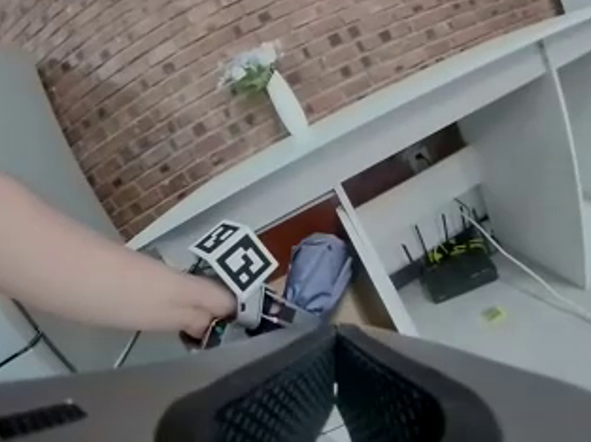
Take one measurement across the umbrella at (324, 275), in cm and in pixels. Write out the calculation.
True size ~ 9.1 cm
Edges: (290, 266), (348, 281)
Apparent size = sqrt((348 - 290)**2 + (281 - 266)**2) = 60 px
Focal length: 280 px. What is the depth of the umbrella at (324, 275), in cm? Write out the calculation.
Distance from the camera = focal length * true size / apparent size = 280 * 9.1 / 60 = 42.5 cm
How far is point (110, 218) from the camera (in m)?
0.909
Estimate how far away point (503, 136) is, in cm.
74.8
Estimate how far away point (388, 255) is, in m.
1.042
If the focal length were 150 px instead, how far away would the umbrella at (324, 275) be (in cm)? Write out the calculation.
Distance from the camera = focal length * true size / apparent size = 150 * 9.1 / 60 = 22.8 cm
